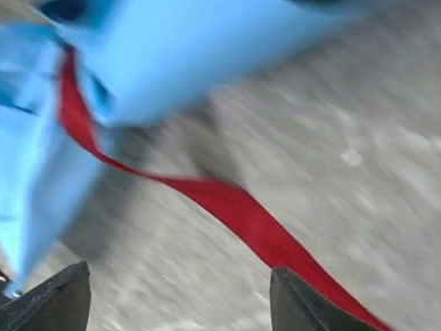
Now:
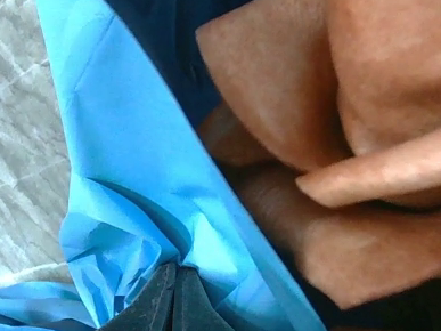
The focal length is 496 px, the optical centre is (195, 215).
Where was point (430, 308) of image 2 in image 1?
out of view
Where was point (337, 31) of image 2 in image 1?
out of view
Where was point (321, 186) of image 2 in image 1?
out of view
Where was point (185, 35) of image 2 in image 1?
out of view
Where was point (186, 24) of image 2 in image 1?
out of view
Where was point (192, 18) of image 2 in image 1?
out of view
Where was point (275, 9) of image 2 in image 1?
out of view
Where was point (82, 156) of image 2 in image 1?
out of view
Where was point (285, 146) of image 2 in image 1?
out of view
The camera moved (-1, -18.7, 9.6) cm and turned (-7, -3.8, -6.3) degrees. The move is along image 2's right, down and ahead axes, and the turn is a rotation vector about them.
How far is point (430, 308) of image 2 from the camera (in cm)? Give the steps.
In image 1: out of view, so can't triangulate
Depth ≈ 11.5 cm
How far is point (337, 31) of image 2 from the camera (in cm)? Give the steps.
In image 1: out of view, so can't triangulate
Depth ≈ 7.6 cm
